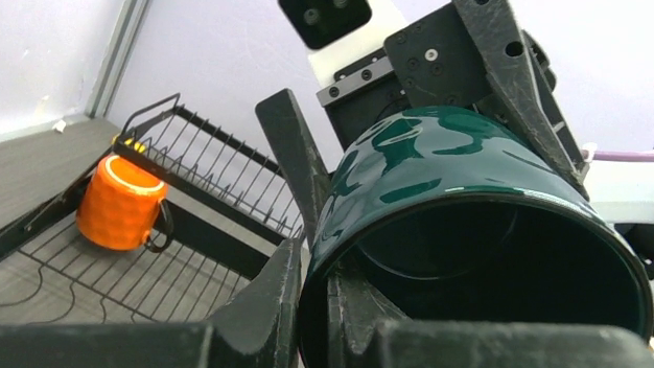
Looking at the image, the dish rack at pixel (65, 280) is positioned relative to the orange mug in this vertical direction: down.
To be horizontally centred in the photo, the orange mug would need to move right.
